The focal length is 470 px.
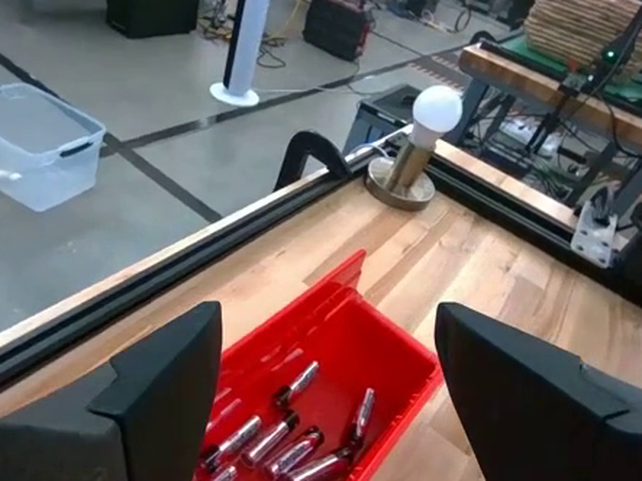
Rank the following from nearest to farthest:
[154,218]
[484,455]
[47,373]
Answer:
[484,455] < [47,373] < [154,218]

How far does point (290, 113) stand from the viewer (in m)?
2.882

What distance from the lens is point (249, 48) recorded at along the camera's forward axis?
2653 mm

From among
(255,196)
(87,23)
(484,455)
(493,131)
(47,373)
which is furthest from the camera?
(87,23)

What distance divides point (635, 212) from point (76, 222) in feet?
5.399

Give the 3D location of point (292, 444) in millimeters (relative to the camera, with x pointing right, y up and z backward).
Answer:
(-21, -143, -327)

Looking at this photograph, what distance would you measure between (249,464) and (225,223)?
24.5 centimetres

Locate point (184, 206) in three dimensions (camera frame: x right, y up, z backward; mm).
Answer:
(-561, 140, -1897)

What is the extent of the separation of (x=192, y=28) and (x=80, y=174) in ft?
7.164

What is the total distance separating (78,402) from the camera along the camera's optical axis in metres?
0.059

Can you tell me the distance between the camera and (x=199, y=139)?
2.348 m

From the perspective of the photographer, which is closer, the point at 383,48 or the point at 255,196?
the point at 255,196

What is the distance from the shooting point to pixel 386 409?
0.367 meters

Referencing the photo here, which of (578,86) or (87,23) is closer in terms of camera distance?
(578,86)

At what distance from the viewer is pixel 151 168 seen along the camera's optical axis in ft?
6.687

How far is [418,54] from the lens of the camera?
4.751 meters

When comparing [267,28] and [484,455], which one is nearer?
[484,455]

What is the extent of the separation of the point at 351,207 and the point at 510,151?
8.297 ft

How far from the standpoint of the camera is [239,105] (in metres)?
2.791

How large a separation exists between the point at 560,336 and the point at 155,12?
11.009 ft

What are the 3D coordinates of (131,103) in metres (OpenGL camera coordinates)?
(-1.009, 0.727, -2.432)

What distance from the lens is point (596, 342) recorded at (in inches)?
21.12

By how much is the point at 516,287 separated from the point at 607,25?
5.194 ft
